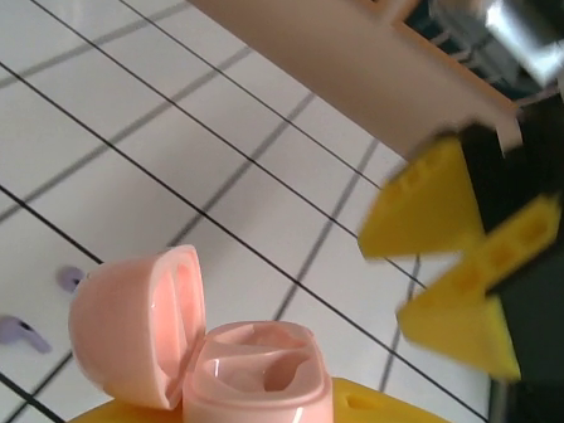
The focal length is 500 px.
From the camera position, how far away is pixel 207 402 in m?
0.06

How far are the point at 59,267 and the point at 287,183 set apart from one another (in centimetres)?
24.4

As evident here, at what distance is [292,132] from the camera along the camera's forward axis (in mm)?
565

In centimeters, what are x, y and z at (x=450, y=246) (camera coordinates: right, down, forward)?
(7.8, 1.6, 23.5)

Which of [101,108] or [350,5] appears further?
[350,5]

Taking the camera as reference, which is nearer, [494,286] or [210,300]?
[494,286]

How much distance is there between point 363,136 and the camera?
63.5cm

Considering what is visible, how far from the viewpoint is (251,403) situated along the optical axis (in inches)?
2.33

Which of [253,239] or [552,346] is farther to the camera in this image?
[253,239]

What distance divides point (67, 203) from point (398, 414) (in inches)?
13.45

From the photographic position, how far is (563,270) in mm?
144

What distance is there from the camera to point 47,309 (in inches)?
12.09

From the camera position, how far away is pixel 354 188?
0.56 meters

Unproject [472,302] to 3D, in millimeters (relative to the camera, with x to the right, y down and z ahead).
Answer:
(58, 28, 153)

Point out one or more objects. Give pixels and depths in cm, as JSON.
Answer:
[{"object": "open pink case", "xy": [257, 402], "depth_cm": 5.9}]

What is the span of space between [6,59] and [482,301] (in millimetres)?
440

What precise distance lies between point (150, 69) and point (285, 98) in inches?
6.60

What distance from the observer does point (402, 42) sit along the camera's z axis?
648mm
